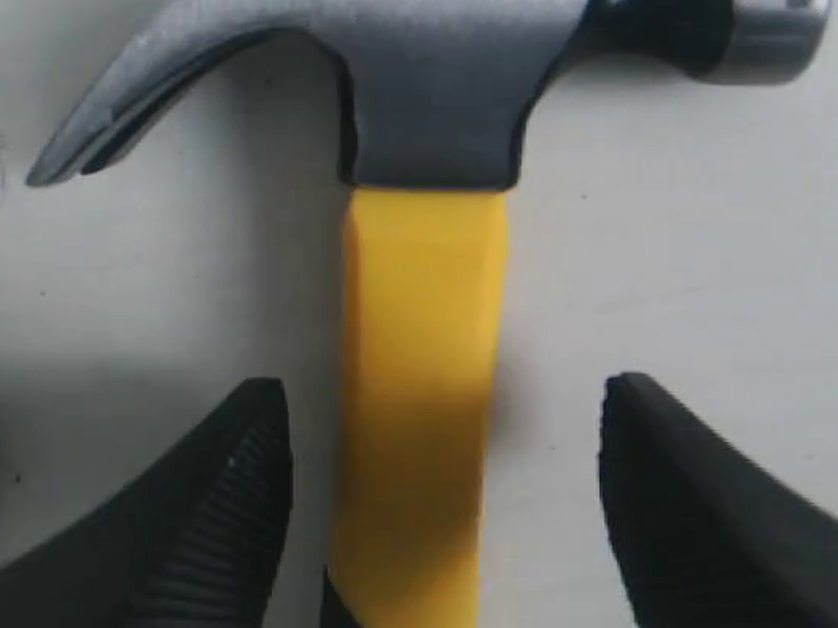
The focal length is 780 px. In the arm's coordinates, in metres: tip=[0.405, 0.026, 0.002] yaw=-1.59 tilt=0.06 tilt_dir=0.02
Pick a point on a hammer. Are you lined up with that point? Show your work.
Hammer: at (449, 8)
Where the gripper would land: (448, 436)
Error right in the picture ≈ -0.002 m
Error up in the picture ≈ 0.063 m
Picture right, in the arm's axes = (cos(yaw), sin(yaw)) = (cos(-1.59), sin(-1.59)) = (-0.019, -1.000)
Picture up, in the arm's axes = (-sin(yaw), cos(yaw)) = (1.000, -0.019)
Move = error right * picture right + error up * picture up = -0.002 * (-0.019, -1.000) + 0.063 * (1.000, -0.019) = (0.063, 0.001) m
New position = tip + move = (0.405, 0.026) + (0.063, 0.001) = (0.468, 0.027) m
Distance to move = sqrt(0.063^2 + 0.001^2) = 0.063 m
Lined up (within 0.02 m)? 0.063 >= 0.02, so no
